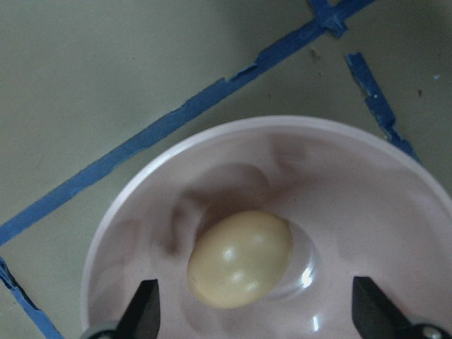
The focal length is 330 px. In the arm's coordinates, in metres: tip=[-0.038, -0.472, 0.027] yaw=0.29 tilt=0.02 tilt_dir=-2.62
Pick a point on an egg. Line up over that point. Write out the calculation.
Egg: at (239, 260)
Going straight down, the gripper lands at: (253, 288)
Offset right in the image: about -0.007 m
Offset up in the image: about 0.016 m
Image right, in the arm's axes = (cos(yaw), sin(yaw)) = (cos(0.29), sin(0.29)) = (0.958, 0.286)
Image up, in the arm's axes = (-sin(yaw), cos(yaw)) = (-0.286, 0.958)
Move = offset right * image right + offset up * image up = -0.007 * (0.958, 0.286) + 0.016 * (-0.286, 0.958) = (-0.011, 0.013) m
Target = tip + move = (-0.038, -0.472) + (-0.011, 0.013) = (-0.049, -0.459) m
Length of the move = sqrt((-0.011)^2 + 0.013^2) = 0.017 m
Already lined up (within 0.02 m)? 0.017 < 0.02, so yes
